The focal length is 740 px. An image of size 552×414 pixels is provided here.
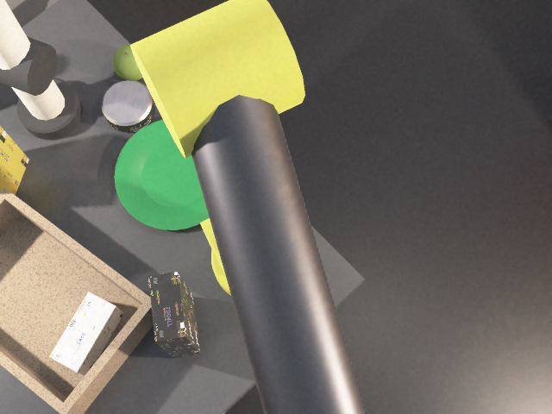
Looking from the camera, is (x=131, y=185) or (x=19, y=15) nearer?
(x=131, y=185)

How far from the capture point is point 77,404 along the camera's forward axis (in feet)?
3.434

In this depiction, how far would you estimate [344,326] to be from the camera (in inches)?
80.79

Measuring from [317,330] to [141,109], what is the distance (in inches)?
28.61

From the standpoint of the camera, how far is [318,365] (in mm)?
585

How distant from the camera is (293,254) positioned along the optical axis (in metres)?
0.596

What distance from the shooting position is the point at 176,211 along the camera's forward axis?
1192 millimetres

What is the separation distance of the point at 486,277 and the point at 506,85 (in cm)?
61.2

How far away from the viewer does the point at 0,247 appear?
3.883 feet

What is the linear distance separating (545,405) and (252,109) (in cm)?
166.5

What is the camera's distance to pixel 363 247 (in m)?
2.125

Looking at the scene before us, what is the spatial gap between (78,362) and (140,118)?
40.2cm

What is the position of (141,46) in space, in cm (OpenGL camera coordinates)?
(-11.0, 13.1, -60.7)

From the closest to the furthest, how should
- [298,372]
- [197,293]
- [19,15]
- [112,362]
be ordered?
1. [298,372]
2. [112,362]
3. [197,293]
4. [19,15]

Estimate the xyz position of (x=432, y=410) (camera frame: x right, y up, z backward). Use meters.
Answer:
(0.415, -0.541, -1.974)

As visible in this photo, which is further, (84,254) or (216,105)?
(84,254)

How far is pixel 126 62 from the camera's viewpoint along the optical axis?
1229mm
